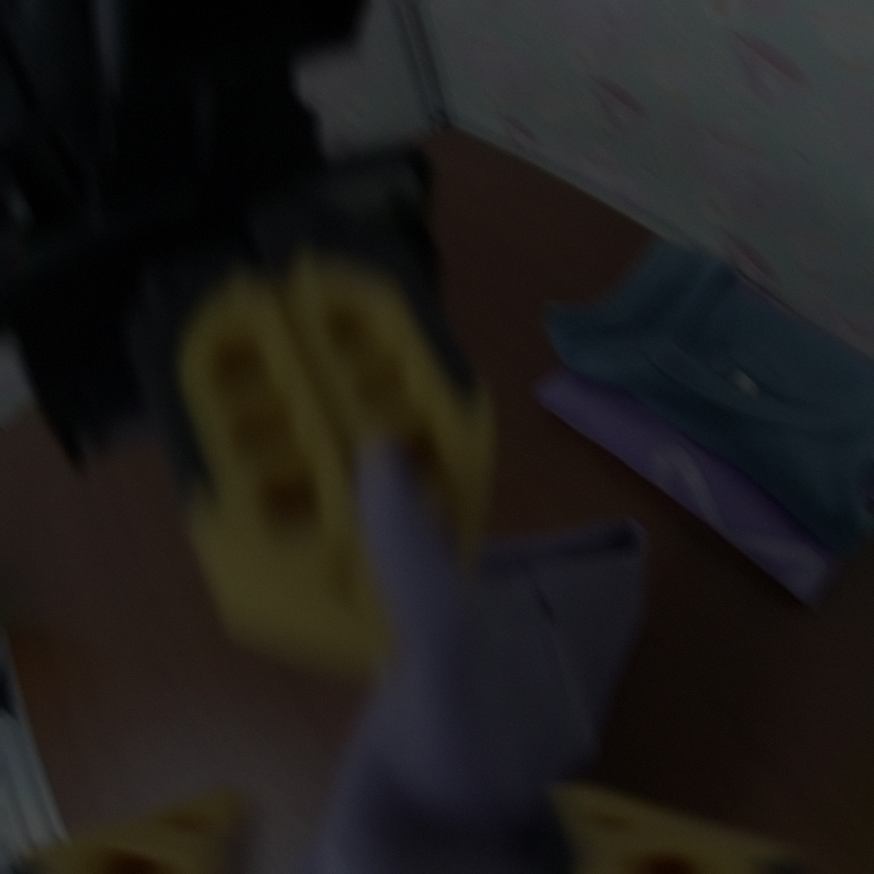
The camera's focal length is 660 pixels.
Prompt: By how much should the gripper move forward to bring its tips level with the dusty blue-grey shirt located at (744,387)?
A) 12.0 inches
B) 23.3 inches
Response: A

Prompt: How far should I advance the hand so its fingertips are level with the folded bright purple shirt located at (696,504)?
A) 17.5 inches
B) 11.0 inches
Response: B

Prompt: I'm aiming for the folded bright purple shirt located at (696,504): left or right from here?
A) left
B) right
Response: B

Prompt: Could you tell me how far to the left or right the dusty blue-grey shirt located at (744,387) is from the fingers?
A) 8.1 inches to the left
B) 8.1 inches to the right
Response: B

